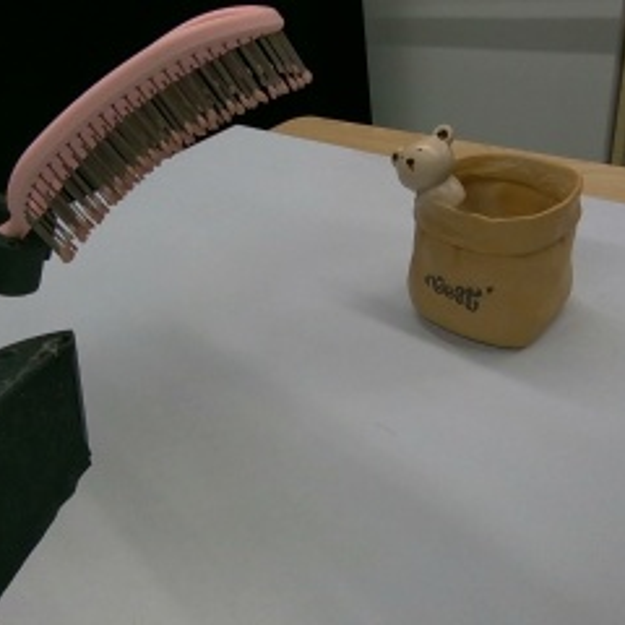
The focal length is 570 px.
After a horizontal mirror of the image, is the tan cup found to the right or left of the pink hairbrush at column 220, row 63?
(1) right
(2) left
(2)
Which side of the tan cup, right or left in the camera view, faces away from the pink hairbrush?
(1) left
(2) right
(2)
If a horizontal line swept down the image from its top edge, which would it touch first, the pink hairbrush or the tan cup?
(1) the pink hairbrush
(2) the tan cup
(1)
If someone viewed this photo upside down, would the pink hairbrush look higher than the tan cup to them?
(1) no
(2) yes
(1)
